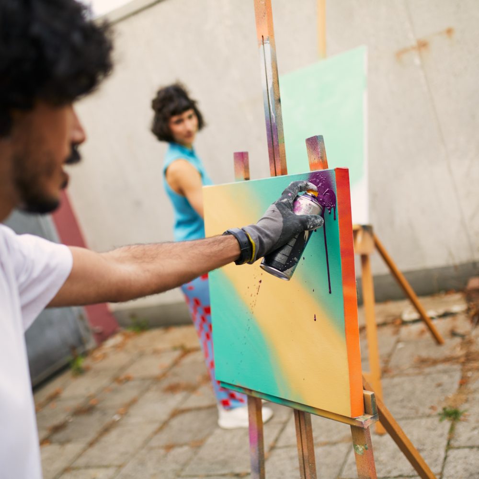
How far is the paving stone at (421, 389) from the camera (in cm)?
272.1
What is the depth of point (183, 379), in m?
3.748
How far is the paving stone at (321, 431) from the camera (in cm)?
263.7
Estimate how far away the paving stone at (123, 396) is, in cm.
377.0
